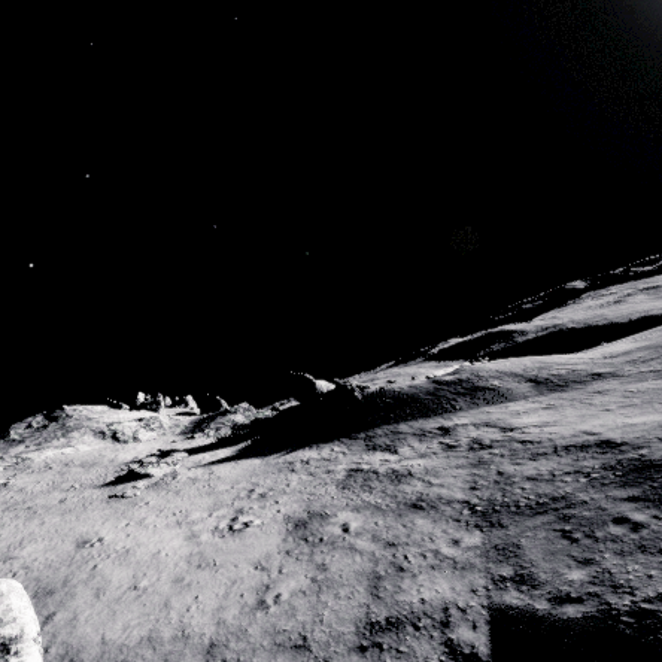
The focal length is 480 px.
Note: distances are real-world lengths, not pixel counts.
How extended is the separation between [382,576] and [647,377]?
19079mm

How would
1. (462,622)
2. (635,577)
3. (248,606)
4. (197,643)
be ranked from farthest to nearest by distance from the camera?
(248,606), (197,643), (462,622), (635,577)

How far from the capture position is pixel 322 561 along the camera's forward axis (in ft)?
44.1

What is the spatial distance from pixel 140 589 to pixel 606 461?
14.5 m

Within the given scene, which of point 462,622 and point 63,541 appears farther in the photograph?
point 63,541

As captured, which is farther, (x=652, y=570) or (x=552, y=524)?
(x=552, y=524)

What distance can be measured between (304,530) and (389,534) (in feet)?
11.7

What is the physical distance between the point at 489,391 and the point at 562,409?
7761 millimetres

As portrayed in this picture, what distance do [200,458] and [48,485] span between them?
8.54 metres

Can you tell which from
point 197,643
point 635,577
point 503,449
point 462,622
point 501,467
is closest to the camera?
point 635,577

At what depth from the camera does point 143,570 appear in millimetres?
15829

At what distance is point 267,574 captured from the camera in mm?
13587

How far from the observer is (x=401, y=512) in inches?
608

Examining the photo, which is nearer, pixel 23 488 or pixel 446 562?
pixel 446 562

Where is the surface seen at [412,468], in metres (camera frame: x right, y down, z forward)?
(3.66, 6.17, 20.76)

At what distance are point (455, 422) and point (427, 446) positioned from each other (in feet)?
11.7

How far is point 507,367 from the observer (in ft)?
116

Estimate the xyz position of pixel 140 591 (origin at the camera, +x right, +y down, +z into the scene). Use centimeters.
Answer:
(-547, 764, 1443)

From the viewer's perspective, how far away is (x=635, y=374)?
80.3 ft

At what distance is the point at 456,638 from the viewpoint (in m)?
8.61

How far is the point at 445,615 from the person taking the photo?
9.37m

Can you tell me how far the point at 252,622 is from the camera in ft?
37.0

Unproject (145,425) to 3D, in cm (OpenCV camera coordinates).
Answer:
(-1636, 862, 4450)
